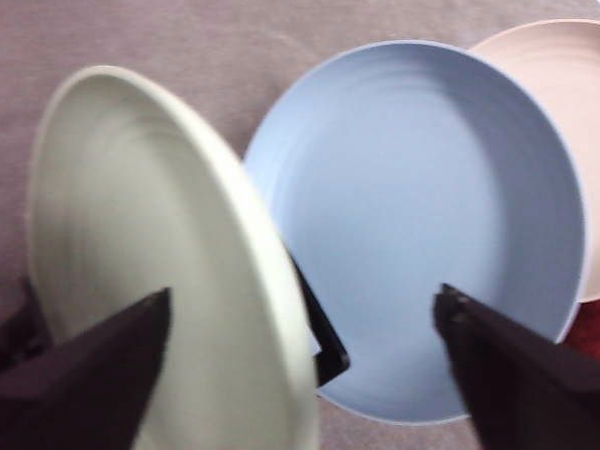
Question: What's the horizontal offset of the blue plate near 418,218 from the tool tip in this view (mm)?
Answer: 60 to the right

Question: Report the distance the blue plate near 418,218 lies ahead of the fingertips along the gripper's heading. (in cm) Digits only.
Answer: 11.0

